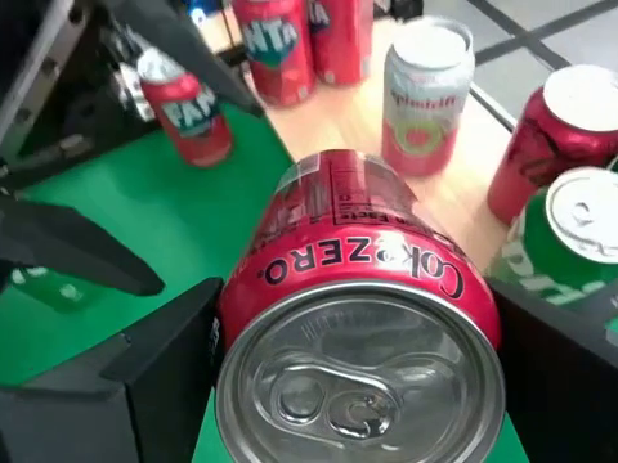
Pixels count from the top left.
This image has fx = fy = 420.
The spot at pixel (554, 43) is how far from the camera? Answer: 168.0 cm
Figure out whether the spot at pixel (353, 431) or the spot at pixel (56, 36) is nearer the camera. Answer: the spot at pixel (353, 431)
Is the gap between the camera and the spot at pixel (156, 378) smaller than 3.6 cm? Write 1 for yes and 0 for no. Answer: 0
Given the spot at pixel (410, 409) and the spot at pixel (121, 216), return the one closer to the camera. Answer: the spot at pixel (410, 409)
Estimate how far from the lens the spot at pixel (149, 226) is. Answer: 44.3 cm
